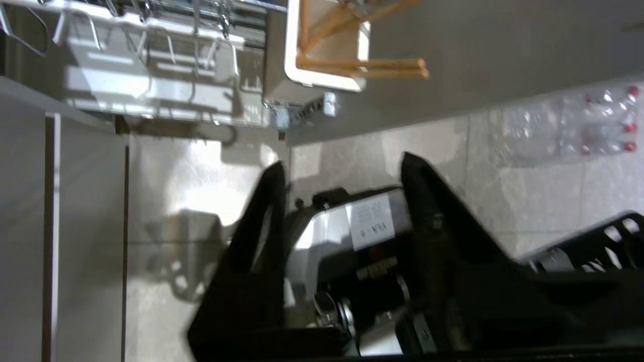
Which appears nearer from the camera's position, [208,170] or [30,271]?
[30,271]

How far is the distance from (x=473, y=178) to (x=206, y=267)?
35.78 inches

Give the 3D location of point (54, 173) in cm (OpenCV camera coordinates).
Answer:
(-29.1, -1.3, 35.3)

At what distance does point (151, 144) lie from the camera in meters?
0.806

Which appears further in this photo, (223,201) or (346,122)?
(223,201)

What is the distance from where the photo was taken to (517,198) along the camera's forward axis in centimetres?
120.6

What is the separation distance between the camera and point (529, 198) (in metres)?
1.220

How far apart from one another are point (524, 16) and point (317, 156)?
2.465 ft

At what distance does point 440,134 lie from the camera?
1068 millimetres

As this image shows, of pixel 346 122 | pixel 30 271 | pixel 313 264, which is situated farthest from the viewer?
pixel 313 264

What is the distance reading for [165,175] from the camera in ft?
2.707

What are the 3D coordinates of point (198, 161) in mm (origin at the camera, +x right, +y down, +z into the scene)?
(-317, -63, 844)

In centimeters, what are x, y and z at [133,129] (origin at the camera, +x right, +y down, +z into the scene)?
(-45.6, -13.7, 78.8)

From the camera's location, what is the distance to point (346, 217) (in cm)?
69.3

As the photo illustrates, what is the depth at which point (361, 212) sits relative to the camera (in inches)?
27.61

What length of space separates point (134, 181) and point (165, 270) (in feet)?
0.776

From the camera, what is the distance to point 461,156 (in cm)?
110.5

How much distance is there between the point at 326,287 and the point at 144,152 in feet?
1.804

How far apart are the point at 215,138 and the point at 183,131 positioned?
0.255 ft

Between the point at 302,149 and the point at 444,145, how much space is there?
1.591 feet

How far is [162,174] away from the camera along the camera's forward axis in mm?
823

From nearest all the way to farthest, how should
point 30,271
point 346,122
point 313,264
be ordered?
point 30,271 → point 346,122 → point 313,264
